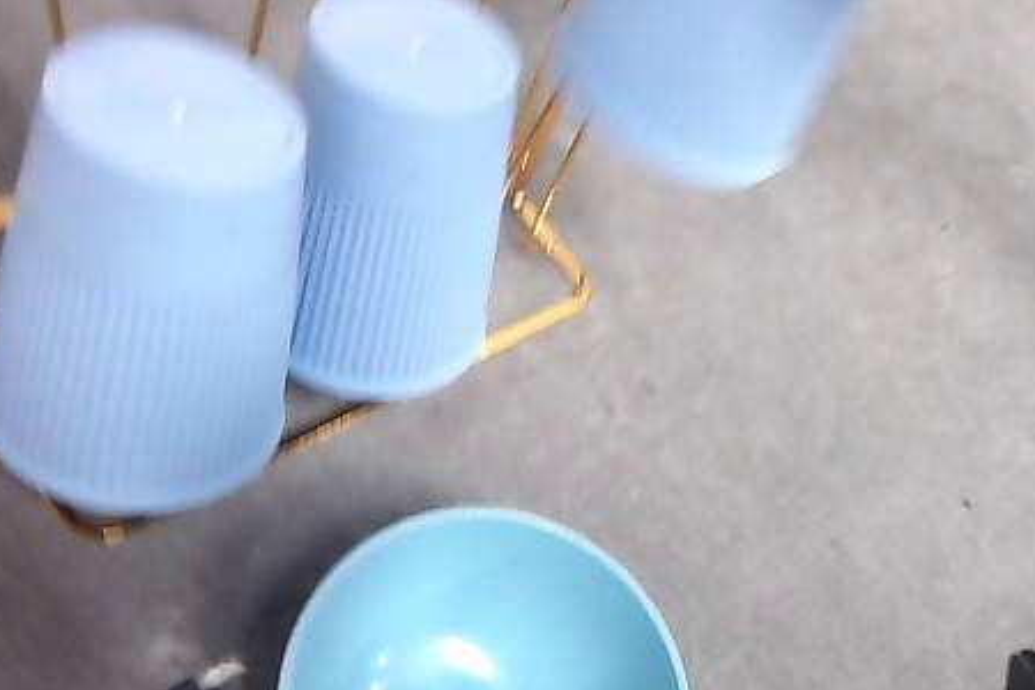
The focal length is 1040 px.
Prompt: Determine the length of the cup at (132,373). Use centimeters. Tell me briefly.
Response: The maximum extent of the cup at (132,373) is roughly 12.7 centimetres.

